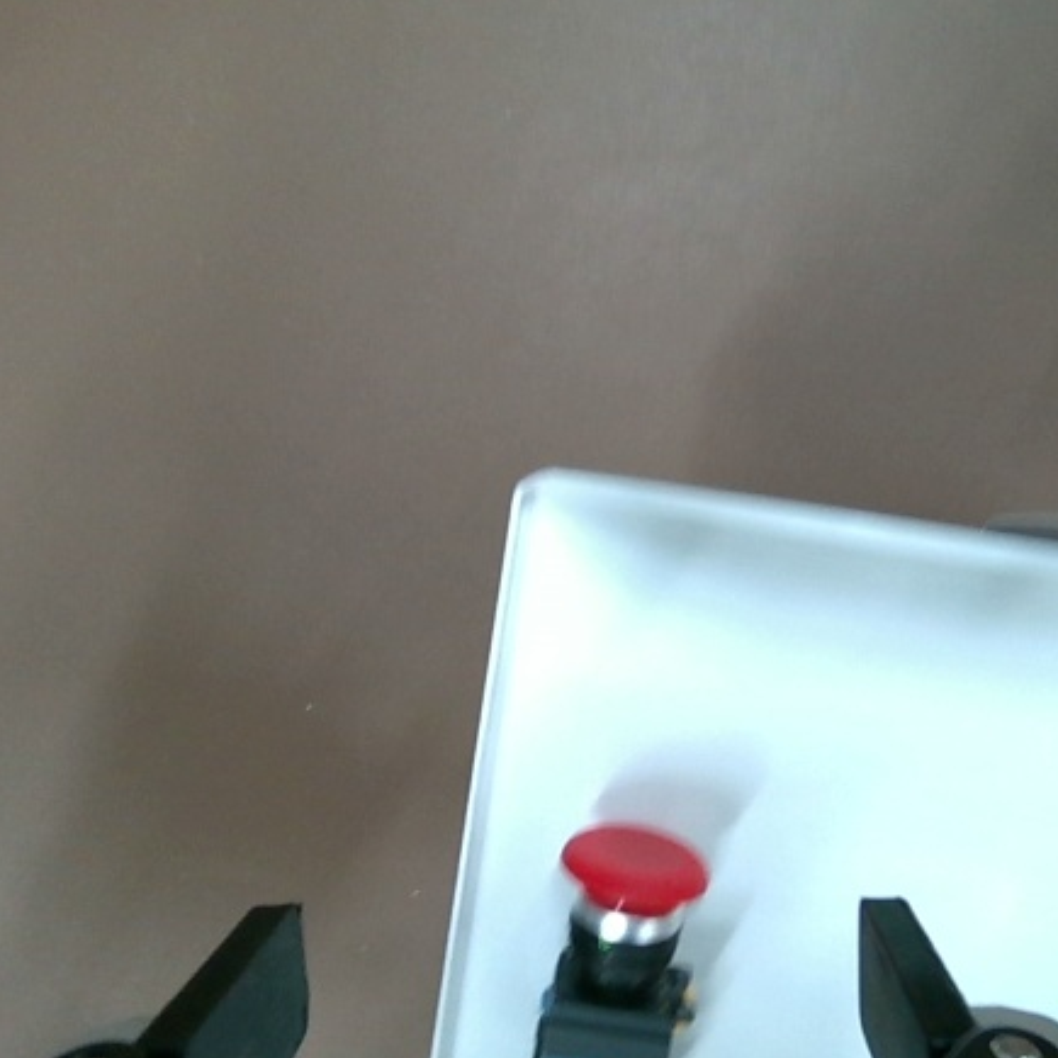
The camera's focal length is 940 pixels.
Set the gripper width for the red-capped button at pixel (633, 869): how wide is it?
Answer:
~3.6 cm.
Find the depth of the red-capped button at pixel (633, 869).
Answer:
~23.9 cm.
